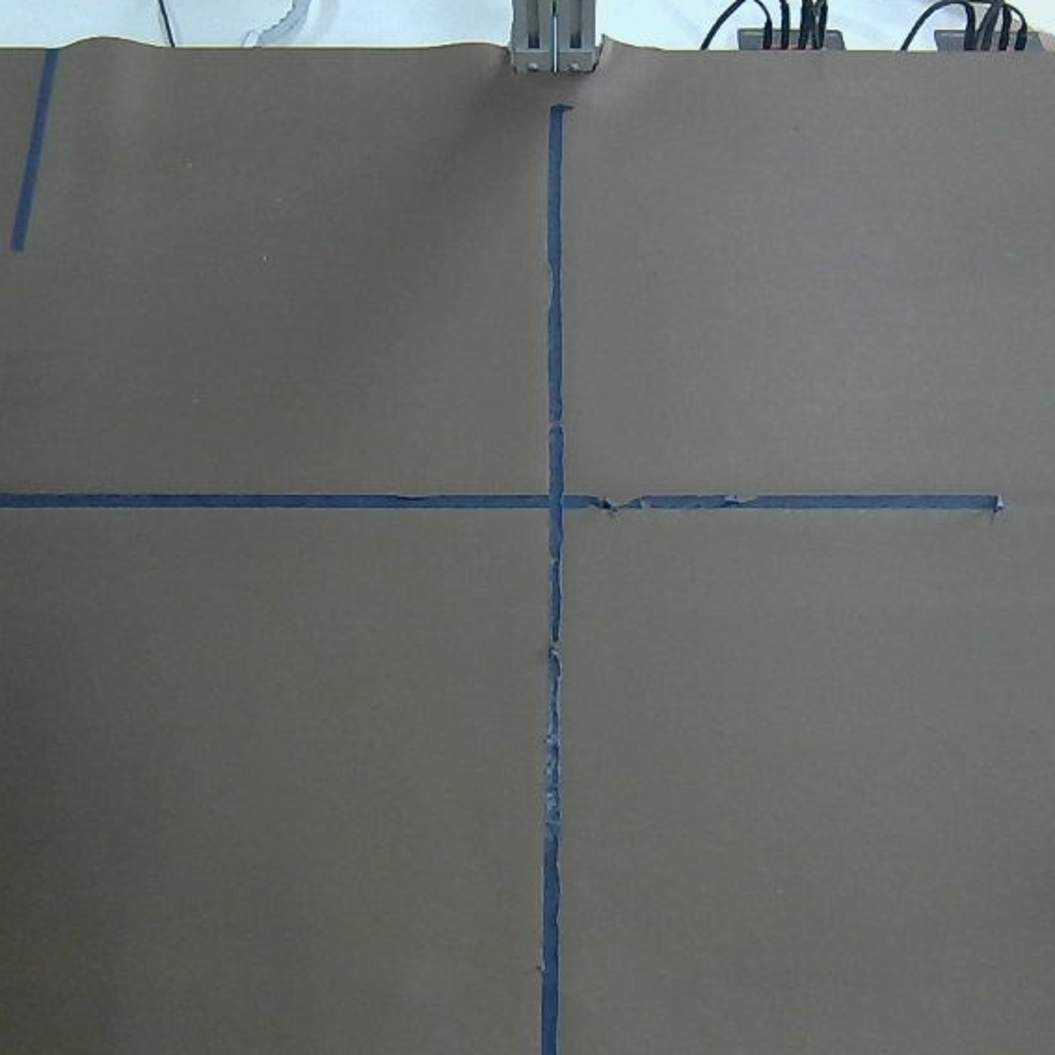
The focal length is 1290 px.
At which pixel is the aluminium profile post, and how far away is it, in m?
(551, 32), 0.992 m
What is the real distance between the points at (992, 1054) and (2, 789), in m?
0.635
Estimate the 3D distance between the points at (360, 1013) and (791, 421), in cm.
49.8
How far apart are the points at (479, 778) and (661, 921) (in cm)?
14.7
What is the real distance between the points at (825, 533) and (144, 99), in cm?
63.6
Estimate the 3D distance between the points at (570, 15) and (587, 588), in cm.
45.9
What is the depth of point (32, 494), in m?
0.896
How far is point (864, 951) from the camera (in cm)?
79.1
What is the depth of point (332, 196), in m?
0.987
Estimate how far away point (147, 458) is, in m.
0.904
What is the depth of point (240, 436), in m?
0.916
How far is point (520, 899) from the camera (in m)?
0.800
